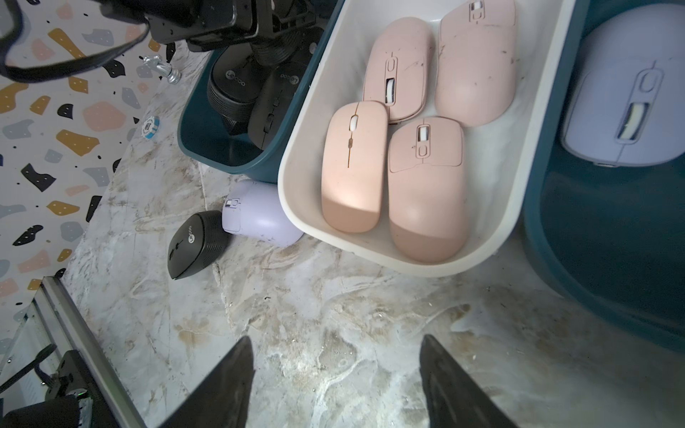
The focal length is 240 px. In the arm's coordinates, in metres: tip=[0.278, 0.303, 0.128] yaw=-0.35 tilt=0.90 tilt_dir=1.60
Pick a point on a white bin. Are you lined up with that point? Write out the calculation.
White bin: pixel (500, 144)
Spot straight below the gripper: (397, 329)
Offset right in the picture ≈ 0.092 m
Offset up in the picture ≈ 0.127 m
Picture right, in the arm's axes = (cos(yaw), sin(yaw)) = (cos(-0.35), sin(-0.35)) = (0.939, -0.343)
Picture up, in the arm's axes = (-sin(yaw), cos(yaw)) = (0.343, 0.939)
Move = offset right * picture right + offset up * picture up = 0.092 * (0.939, -0.343) + 0.127 * (0.343, 0.939) = (0.130, 0.088) m
Goal = tip + move = (0.278, 0.303) + (0.130, 0.088) = (0.408, 0.391) m
Distance to move = sqrt(0.130^2 + 0.088^2) = 0.157 m
Lined up (within 0.02 m)? 0.157 >= 0.02, so no
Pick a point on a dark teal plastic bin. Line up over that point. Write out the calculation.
Dark teal plastic bin: pixel (603, 217)
Spot straight below the gripper: (397, 329)
Offset right in the picture ≈ 0.136 m
Offset up in the picture ≈ 0.067 m
Picture right, in the arm's axes = (cos(yaw), sin(yaw)) = (cos(-0.35), sin(-0.35)) = (0.939, -0.343)
Picture up, in the arm's axes = (-sin(yaw), cos(yaw)) = (0.343, 0.939)
Move = offset right * picture right + offset up * picture up = 0.136 * (0.939, -0.343) + 0.067 * (0.343, 0.939) = (0.151, 0.016) m
Goal = tip + move = (0.278, 0.303) + (0.151, 0.016) = (0.429, 0.319) m
Distance to move = sqrt(0.151^2 + 0.016^2) = 0.152 m
Already lined up (within 0.02 m)? 0.152 >= 0.02, so no
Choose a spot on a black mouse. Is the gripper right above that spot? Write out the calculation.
Black mouse: pixel (274, 100)
Spot straight below the gripper: (397, 329)
Offset right in the picture ≈ -0.089 m
Offset up in the picture ≈ 0.188 m
Picture right, in the arm's axes = (cos(yaw), sin(yaw)) = (cos(-0.35), sin(-0.35)) = (0.939, -0.343)
Picture up, in the arm's axes = (-sin(yaw), cos(yaw)) = (0.343, 0.939)
Move = offset right * picture right + offset up * picture up = -0.089 * (0.939, -0.343) + 0.188 * (0.343, 0.939) = (-0.019, 0.207) m
Goal = tip + move = (0.278, 0.303) + (-0.019, 0.207) = (0.259, 0.510) m
Distance to move = sqrt((-0.019)^2 + 0.207^2) = 0.208 m
Lined up (within 0.02 m)? 0.208 >= 0.02, so no
